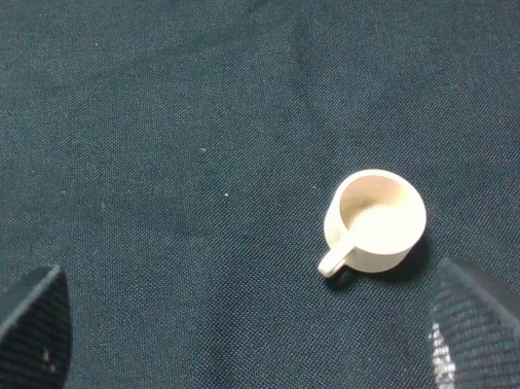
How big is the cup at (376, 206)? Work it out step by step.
Actual size ≈ 6.0 cm
Edges: (368, 271), (381, 171)
Size in the image = √((381 - 368)² + (271 - 171)²) = 101 px
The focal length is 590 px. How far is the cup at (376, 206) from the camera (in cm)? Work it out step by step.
Distance = focal length · actual size / size in the image = 590 · 6.0 / 101 = 35.0 cm
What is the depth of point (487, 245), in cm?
37.3
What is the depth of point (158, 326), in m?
0.337
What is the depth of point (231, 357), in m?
0.330
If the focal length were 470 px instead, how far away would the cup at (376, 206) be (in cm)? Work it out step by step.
Distance = focal length · actual size / size in the image = 470 · 6.0 / 101 = 27.9 cm
